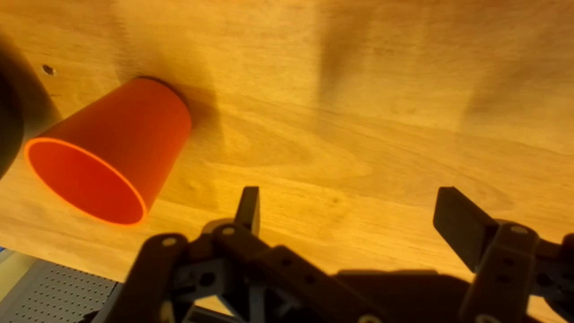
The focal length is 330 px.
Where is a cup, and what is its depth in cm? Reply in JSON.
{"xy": [130, 134], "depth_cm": 20.3}
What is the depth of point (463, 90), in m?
0.190
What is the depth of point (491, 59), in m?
0.175
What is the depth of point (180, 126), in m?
0.242
